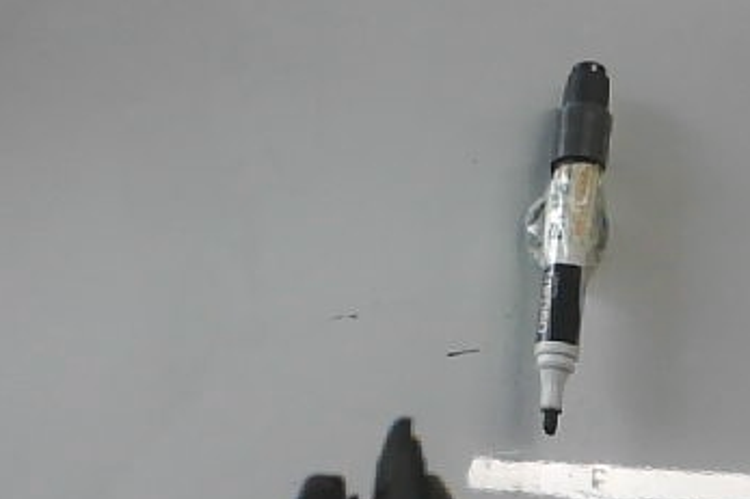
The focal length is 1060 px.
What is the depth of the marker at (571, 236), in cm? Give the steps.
True span ≈ 13.1 cm
Endpoints: (558, 420), (584, 63)
Apparent span = √((584 - 558)² + (420 - 63)²) = 358 px
Depth = focal length · true span / apparent span = 1060 · 13.1 / 358 = 38.8 cm
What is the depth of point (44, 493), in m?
0.370
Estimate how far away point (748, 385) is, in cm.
37.7
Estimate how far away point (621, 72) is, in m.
0.408
